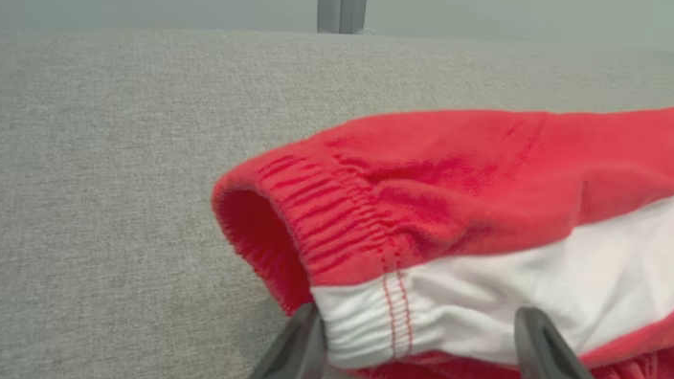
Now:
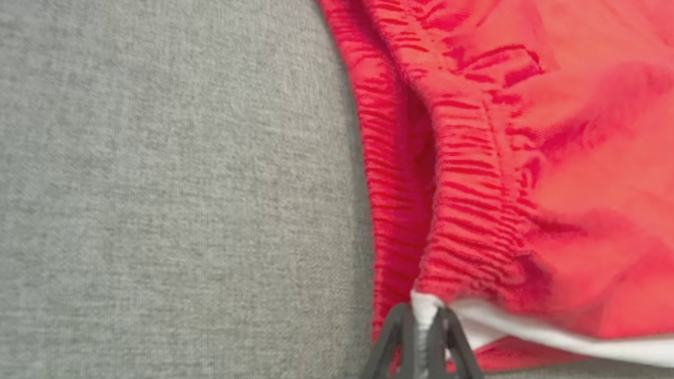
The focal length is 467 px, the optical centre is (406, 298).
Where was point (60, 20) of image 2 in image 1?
out of view
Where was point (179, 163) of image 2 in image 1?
out of view
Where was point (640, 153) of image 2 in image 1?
hidden
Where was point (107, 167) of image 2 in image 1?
out of view
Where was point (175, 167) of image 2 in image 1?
out of view
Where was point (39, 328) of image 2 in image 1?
out of view
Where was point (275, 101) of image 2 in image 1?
out of view
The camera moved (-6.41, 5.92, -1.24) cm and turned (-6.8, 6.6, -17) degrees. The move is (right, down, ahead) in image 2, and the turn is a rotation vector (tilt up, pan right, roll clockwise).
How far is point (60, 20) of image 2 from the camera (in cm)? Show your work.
Match in image 1: out of view, so can't triangulate
Estimated depth: about 10.9 cm
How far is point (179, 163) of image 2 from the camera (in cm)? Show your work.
Match in image 1: out of view, so can't triangulate
Estimated depth: about 11.0 cm
